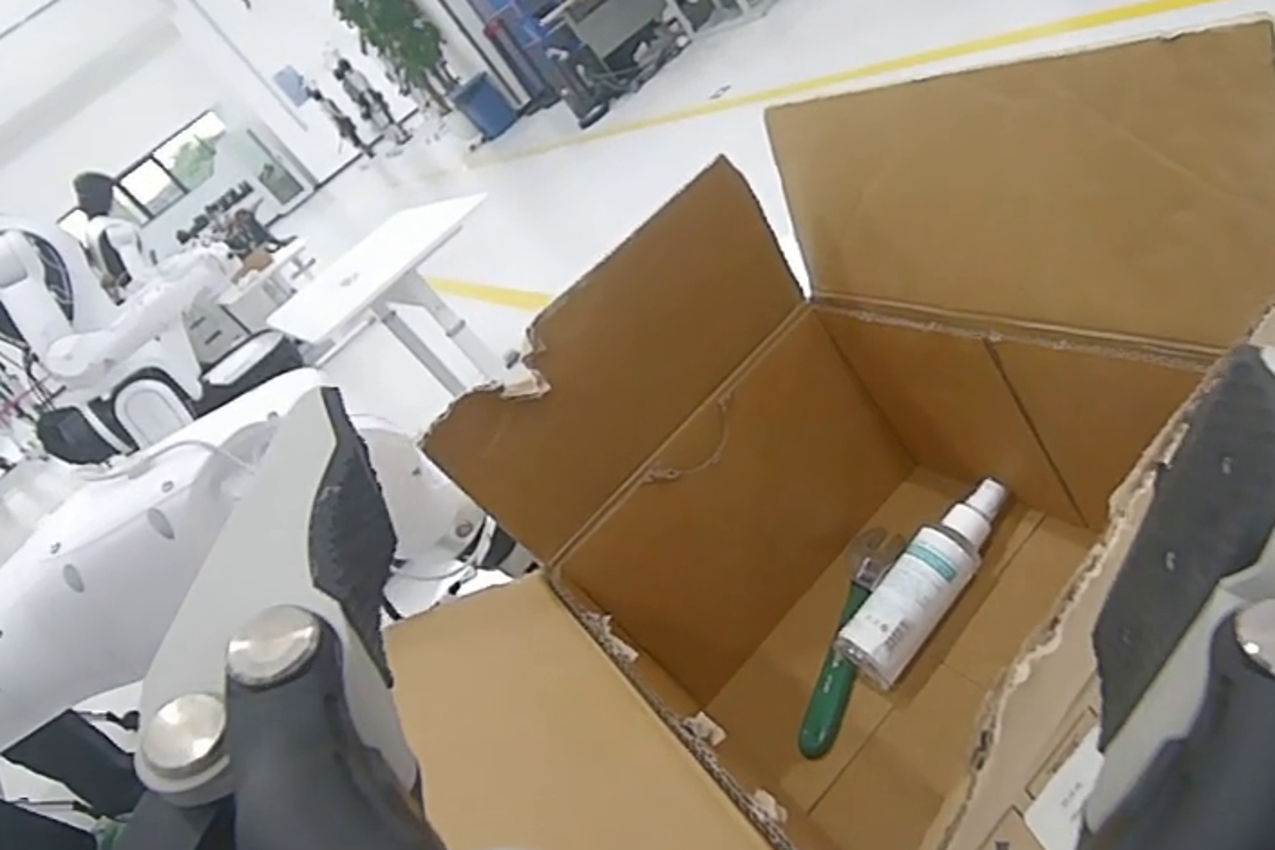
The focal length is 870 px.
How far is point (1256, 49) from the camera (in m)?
0.26
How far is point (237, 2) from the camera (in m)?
6.08
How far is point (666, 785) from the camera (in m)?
0.33
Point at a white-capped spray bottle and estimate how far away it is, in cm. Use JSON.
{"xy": [941, 561], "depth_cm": 49.3}
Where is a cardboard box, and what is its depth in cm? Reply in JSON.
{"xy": [1037, 250], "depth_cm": 37.2}
